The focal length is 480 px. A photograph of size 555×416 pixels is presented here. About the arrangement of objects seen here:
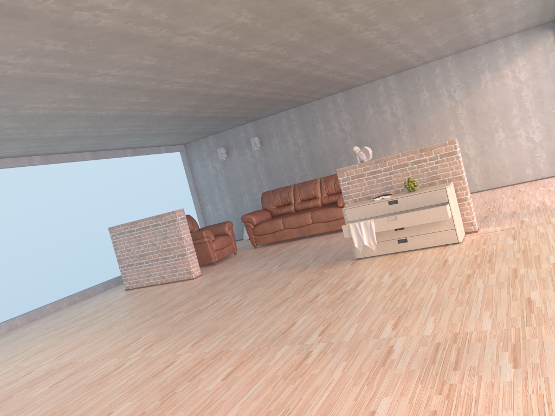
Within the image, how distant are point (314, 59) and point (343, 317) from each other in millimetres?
3702

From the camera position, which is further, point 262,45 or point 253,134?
point 253,134

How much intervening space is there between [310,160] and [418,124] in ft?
7.41

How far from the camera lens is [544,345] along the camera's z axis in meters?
2.34

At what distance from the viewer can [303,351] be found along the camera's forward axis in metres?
3.09

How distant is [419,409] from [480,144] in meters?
7.35

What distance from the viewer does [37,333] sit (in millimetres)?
6038

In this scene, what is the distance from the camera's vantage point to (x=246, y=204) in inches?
424

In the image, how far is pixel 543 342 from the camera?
237 centimetres

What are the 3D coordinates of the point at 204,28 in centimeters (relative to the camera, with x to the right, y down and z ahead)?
(-61, -148, 397)

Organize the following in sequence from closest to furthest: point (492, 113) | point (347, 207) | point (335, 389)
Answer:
point (335, 389) → point (347, 207) → point (492, 113)

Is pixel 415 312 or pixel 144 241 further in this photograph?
pixel 144 241

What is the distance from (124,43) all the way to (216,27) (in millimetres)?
758

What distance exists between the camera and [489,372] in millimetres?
2218

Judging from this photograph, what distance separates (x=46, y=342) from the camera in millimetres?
5374

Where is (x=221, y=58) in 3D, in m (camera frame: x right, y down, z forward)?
(-0.58, -1.55, 4.98)

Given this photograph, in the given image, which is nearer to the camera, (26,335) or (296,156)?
(26,335)

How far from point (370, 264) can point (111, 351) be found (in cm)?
269

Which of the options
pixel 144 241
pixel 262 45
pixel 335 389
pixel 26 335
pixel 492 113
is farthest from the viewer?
pixel 492 113

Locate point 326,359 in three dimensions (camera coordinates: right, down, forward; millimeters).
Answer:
(288, 903, 2855)

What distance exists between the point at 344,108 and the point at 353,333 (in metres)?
6.92

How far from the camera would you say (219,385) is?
114 inches

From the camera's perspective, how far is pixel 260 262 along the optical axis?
7.06m
